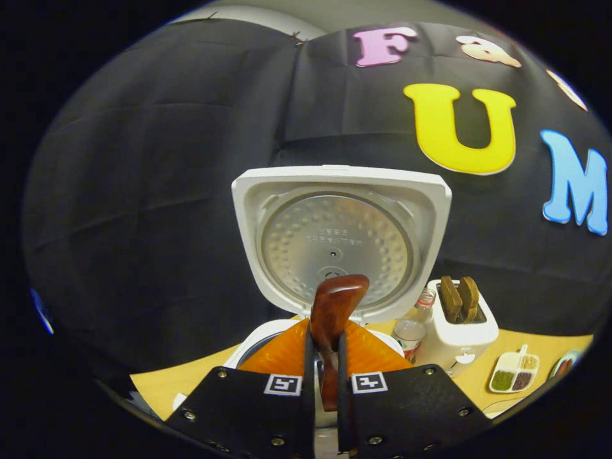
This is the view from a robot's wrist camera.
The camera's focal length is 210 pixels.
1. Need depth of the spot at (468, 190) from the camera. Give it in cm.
39.4 centimeters
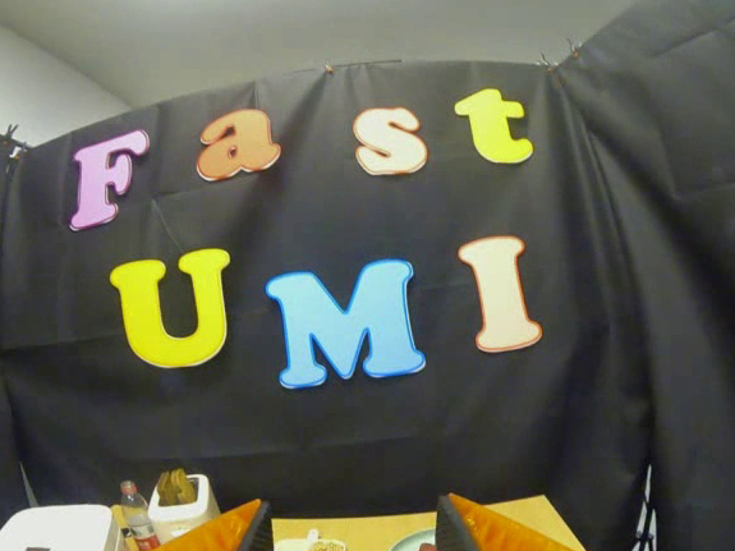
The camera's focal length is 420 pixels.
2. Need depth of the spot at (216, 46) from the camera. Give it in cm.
222.5 centimeters
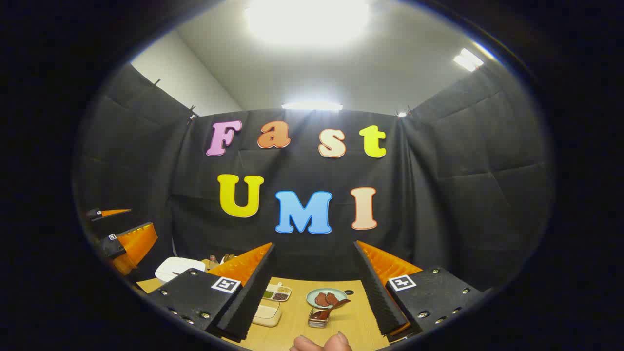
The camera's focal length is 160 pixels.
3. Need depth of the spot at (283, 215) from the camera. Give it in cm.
92.6 centimeters
